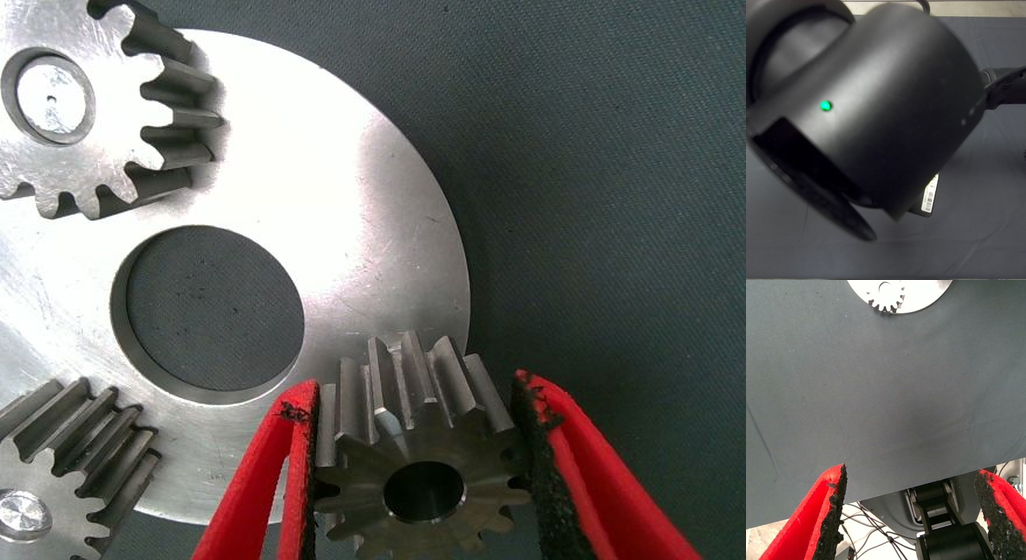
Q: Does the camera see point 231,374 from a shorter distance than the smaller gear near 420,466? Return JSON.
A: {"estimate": false}
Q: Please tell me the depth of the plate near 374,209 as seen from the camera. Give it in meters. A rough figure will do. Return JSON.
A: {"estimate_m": 0.11}
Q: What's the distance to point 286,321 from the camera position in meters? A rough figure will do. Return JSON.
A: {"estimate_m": 0.12}
